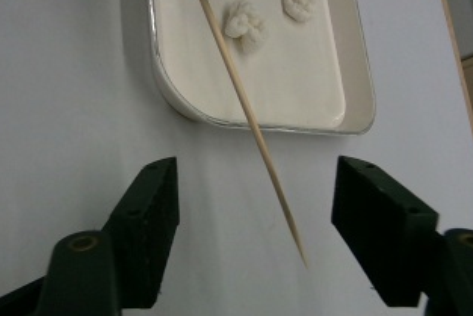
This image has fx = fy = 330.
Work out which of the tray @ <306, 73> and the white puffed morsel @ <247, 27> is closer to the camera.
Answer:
The white puffed morsel
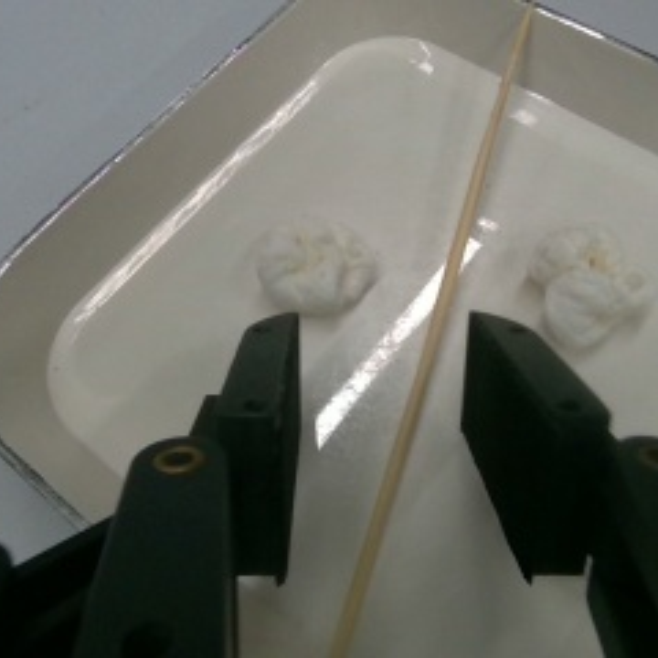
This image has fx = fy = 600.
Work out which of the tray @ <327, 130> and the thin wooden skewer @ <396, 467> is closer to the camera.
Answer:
The thin wooden skewer
